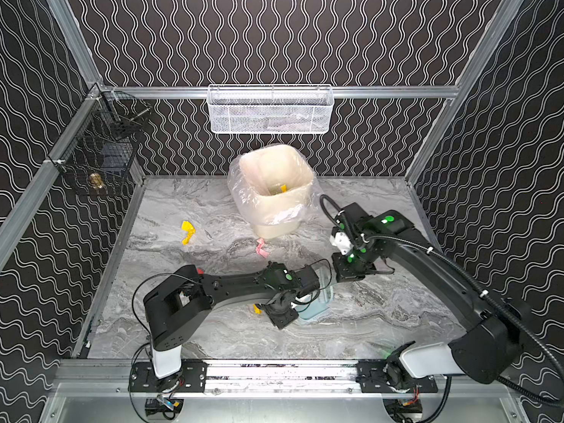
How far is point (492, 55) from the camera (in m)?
0.83
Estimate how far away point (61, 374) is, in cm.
77.5
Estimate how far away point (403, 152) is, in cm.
116.2
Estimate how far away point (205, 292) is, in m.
0.48
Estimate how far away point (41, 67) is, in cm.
71.0
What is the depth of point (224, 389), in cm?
74.8
